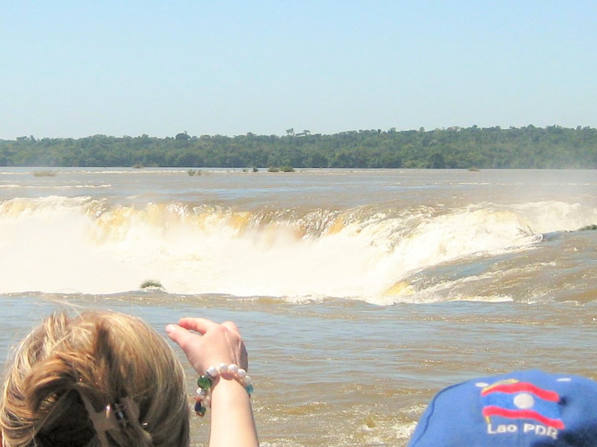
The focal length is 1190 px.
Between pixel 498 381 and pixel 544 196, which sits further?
pixel 544 196

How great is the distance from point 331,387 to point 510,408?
11.2m

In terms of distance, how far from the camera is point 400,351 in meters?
15.0

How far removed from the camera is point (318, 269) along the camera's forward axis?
31103mm

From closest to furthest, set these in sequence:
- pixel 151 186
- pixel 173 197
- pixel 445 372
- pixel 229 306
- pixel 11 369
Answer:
pixel 11 369
pixel 445 372
pixel 229 306
pixel 173 197
pixel 151 186

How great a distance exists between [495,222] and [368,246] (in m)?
3.85

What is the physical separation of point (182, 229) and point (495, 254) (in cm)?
1111

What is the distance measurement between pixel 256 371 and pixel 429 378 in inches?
85.1

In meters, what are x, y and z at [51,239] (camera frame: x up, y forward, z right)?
(-0.52, 37.45, -7.69)

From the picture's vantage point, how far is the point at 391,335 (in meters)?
16.7

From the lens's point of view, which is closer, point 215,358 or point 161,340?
point 161,340

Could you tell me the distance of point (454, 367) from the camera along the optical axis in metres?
13.6

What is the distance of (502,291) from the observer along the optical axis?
2295 centimetres

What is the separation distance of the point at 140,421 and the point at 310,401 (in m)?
10.2

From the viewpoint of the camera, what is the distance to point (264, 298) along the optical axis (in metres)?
23.9

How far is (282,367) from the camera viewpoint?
1395 cm

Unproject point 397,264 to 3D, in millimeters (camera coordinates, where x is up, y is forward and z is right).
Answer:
(-1042, 30253, 2518)

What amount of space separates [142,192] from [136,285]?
950 inches

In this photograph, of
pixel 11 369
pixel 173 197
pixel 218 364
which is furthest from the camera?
pixel 173 197

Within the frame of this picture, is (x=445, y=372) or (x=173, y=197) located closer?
(x=445, y=372)

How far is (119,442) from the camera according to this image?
177 cm

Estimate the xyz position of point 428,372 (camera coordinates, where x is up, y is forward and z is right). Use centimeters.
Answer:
(-168, 1334, 147)

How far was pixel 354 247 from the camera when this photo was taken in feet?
105
